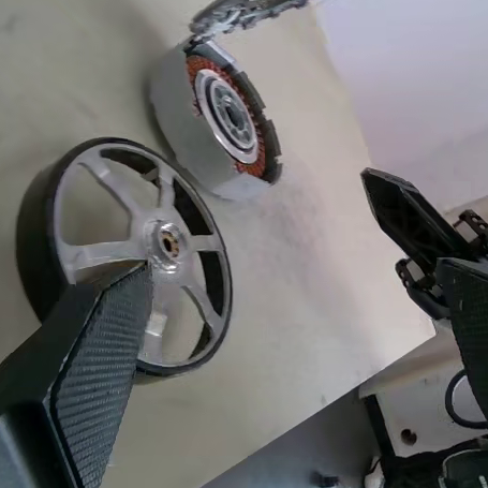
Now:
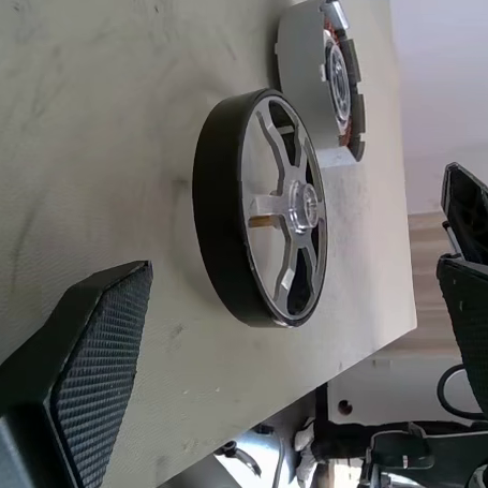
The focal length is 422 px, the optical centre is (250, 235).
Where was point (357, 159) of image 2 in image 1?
[272, 182]
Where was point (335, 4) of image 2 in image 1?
[209, 44]
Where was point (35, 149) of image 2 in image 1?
out of view
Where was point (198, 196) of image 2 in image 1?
[21, 262]
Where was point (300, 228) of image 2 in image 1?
[171, 268]
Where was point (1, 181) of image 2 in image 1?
out of view
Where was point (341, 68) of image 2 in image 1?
[232, 99]
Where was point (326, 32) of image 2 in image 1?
[207, 71]
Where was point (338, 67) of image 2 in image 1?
[227, 99]
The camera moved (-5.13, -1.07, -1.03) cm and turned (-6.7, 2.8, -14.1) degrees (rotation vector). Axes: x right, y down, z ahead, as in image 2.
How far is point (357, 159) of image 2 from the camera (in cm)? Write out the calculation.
Match in image 1: (272, 182)
Lens distortion: small
Corrected for the turn = (272, 182) rotated by (6.7, -2.8, 14.1) degrees = (270, 136)
Parallax in x = 270 - 357 = -87 px
Pixels from centre = 270 - 250 = 20 px
Depth = (focal length * move right - pixels from centre * move ahead) / parallax = (422 * (-5.13) - 20 * (-1.03)) / (-87) = (-2164.86 - (-20.6)) / (-87) = -2144.26 / (-87) = 24.6 cm
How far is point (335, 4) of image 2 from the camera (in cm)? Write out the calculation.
Match in image 1: (209, 44)
Lens distortion: small
Corrected for the turn = (209, 44) rotated by (6.7, -2.8, 14.1) degrees = (242, -27)
Parallax in x = 242 - 335 = -93 px
Pixels from centre = 242 - 250 = -8 px
Depth = (focal length * move right - pixels from centre * move ahead) / parallax = (422 * (-5.13) - (-8) * (-1.03)) / (-93) = (-2164.86 - 8.24) / (-93) = -2173.1 / (-93) = 23.4 cm
